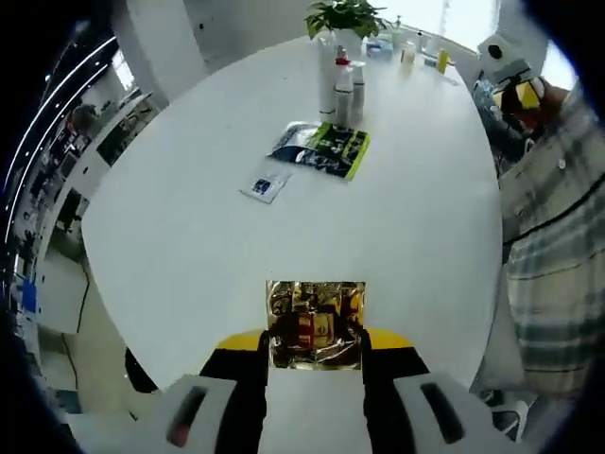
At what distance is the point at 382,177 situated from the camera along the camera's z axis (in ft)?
0.913

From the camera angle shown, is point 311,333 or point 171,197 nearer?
point 311,333

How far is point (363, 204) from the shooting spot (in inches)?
10.32

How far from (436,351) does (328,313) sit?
17.7 cm

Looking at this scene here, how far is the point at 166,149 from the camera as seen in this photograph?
0.385m

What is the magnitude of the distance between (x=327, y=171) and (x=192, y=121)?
456 mm

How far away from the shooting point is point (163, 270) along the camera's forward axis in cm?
25.0

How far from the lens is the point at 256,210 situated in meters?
0.273

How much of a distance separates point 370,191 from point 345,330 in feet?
0.693

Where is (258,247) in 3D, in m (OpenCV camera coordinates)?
(-0.068, 0.010, 0.251)

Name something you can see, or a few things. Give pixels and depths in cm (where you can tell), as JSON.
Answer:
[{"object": "round white counter", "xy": [189, 227], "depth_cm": 27.5}, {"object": "potted green plant", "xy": [344, 17]}]

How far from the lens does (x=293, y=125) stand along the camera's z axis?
34.3 centimetres

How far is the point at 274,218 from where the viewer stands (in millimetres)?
265

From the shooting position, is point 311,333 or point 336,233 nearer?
point 311,333

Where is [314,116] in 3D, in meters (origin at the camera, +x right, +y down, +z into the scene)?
(0.006, -0.248, 0.349)

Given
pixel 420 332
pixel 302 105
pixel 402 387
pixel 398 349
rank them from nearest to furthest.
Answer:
pixel 402 387 → pixel 398 349 → pixel 420 332 → pixel 302 105

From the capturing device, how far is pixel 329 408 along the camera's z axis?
0.541 ft

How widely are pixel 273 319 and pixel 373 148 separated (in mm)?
306
